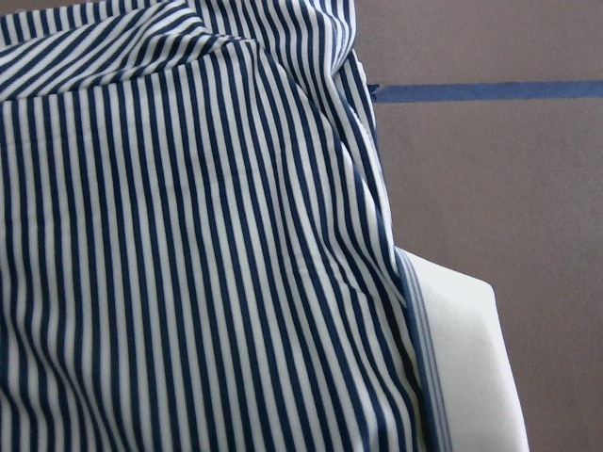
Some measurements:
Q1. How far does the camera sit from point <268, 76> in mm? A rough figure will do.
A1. 207

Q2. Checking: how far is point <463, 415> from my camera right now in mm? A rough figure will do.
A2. 156

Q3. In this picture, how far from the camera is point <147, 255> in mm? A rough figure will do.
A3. 186

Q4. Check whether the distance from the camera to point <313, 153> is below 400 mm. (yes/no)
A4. yes

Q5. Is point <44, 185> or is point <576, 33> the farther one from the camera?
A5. point <576, 33>

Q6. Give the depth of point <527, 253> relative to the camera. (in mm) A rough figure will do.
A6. 201

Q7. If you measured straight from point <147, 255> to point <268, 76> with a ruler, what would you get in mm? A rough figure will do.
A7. 100

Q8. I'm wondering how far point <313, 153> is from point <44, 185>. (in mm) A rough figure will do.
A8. 121

